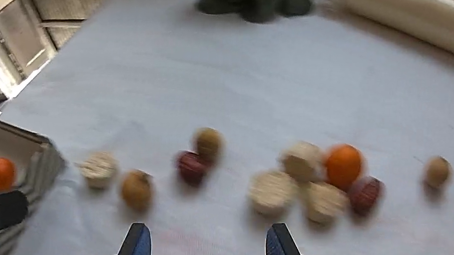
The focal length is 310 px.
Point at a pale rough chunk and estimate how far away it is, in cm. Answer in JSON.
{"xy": [274, 190], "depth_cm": 20.0}
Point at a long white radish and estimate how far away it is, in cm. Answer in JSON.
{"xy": [424, 12], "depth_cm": 25.9}
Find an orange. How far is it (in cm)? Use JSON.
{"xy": [343, 161], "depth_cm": 19.5}
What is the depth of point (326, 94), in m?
0.265
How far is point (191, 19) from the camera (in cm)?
38.1
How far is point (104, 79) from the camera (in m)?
0.336
